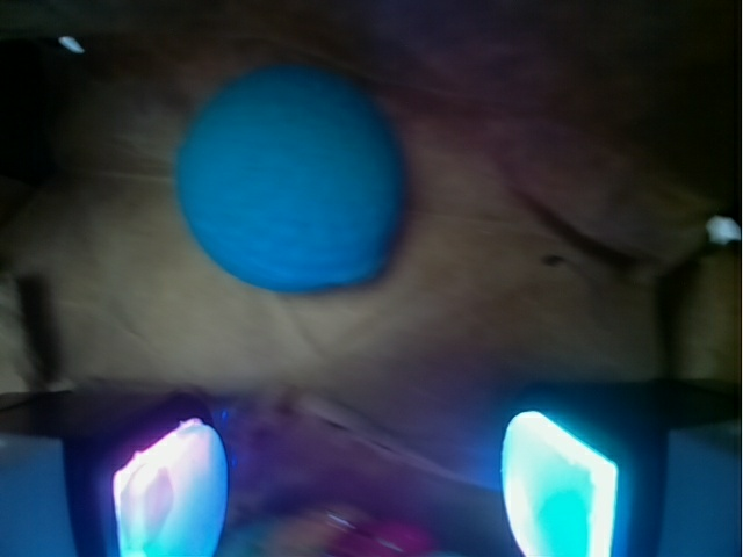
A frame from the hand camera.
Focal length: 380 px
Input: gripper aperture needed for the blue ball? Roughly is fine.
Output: about 4cm
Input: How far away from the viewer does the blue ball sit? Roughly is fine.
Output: about 6cm
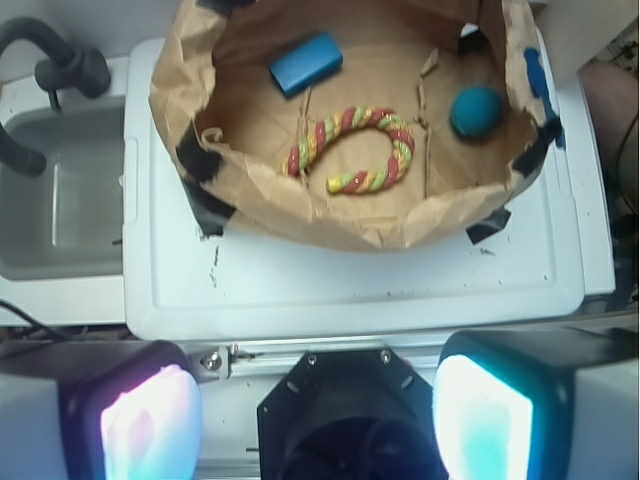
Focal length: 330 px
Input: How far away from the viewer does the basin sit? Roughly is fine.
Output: about 36cm
